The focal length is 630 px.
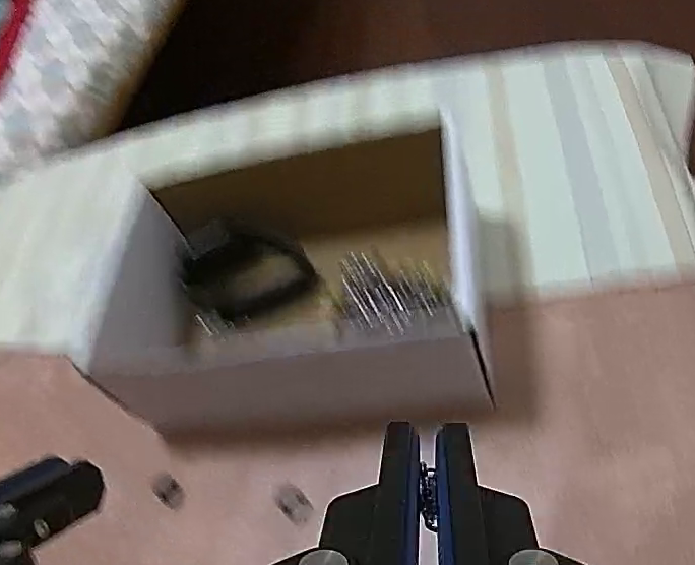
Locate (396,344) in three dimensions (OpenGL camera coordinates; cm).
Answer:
(1.9, -2.4, -23.6)

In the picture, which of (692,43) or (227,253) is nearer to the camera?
(227,253)

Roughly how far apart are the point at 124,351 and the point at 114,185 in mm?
221

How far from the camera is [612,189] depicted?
1.065 ft

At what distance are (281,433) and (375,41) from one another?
1.208 metres

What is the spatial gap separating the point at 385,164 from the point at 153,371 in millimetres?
155

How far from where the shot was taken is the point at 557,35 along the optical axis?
45.95 inches

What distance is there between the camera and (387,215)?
34.8cm

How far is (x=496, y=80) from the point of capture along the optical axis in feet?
1.347

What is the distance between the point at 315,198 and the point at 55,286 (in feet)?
0.717

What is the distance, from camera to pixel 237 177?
333mm

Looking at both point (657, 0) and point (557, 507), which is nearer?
point (557, 507)

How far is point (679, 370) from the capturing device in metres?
0.252

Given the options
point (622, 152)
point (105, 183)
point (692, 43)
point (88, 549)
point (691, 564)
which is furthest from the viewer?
point (692, 43)

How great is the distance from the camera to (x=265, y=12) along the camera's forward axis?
5.224 feet

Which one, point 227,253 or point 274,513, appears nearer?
point 274,513

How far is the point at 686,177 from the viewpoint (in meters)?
0.336

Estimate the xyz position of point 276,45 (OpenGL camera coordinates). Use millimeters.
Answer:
(-183, 578, -1456)

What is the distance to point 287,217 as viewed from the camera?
0.355 m

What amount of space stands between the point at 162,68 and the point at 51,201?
120.1cm

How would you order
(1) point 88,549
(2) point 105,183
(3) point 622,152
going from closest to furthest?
(1) point 88,549 → (3) point 622,152 → (2) point 105,183

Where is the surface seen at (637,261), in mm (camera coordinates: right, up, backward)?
(146, 11, -293)

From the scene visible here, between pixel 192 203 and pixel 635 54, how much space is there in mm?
325
